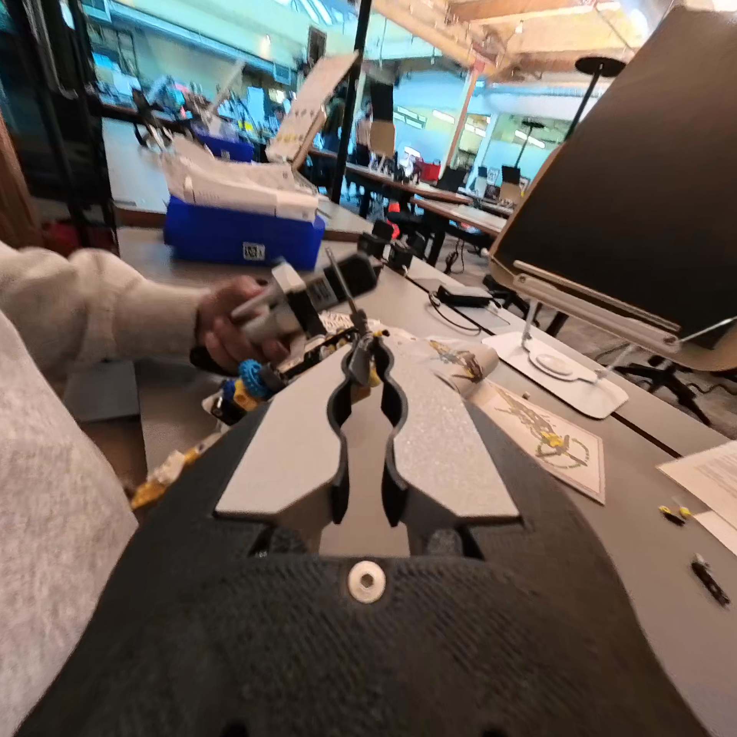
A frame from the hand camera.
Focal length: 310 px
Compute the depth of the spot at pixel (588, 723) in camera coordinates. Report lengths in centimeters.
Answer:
3.7 centimeters
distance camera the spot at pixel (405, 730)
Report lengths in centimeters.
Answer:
3.7 centimeters
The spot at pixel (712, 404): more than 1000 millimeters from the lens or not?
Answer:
yes
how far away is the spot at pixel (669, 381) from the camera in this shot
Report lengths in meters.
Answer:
1.979 meters
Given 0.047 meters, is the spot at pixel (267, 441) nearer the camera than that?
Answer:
no
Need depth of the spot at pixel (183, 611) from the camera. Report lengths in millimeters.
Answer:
46 millimeters
